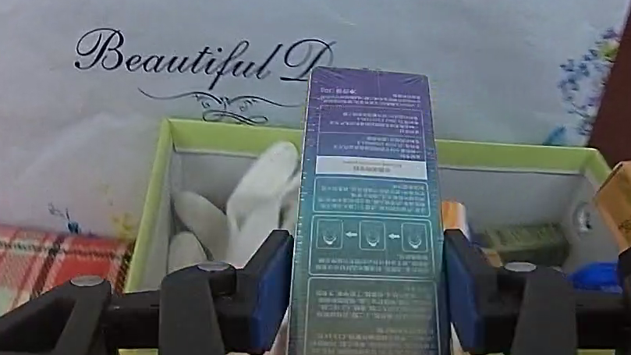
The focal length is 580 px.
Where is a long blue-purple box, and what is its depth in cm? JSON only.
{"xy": [368, 314], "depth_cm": 12.4}
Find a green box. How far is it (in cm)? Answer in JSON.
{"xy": [524, 184], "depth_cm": 37.7}
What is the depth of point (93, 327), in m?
0.08
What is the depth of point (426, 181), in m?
0.15
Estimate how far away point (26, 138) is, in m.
0.32
